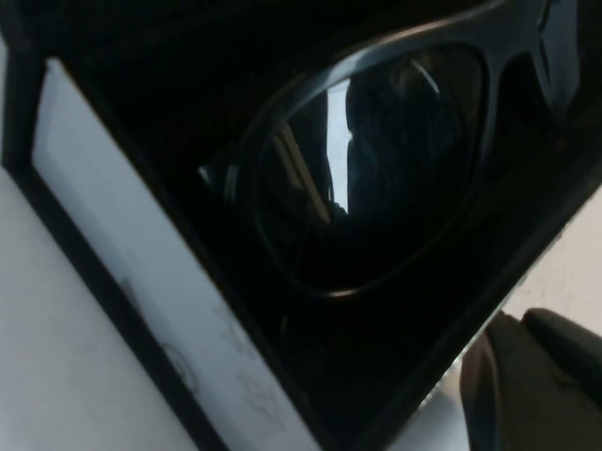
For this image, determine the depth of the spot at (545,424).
The spot at (545,424) appears at a camera distance of 0.062 m.
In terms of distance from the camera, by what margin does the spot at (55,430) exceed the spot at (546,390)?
Depth-wise, the spot at (55,430) exceeds the spot at (546,390) by 0.046 m.
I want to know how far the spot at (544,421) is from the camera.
From where the picture was taken, the spot at (544,421) is about 0.063 m away.
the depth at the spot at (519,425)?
From the viewpoint of this photo, the spot at (519,425) is 0.062 m away.
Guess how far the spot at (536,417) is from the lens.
From where the picture was taken, the spot at (536,417) is about 0.064 m away.
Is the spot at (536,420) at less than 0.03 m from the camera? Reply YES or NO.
NO
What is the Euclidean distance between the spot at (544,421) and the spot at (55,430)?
The spot at (544,421) and the spot at (55,430) sit about 0.098 m from each other.
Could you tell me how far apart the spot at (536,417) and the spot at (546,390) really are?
In the real scene, the spot at (536,417) and the spot at (546,390) are separated by 0.011 m, point to point.
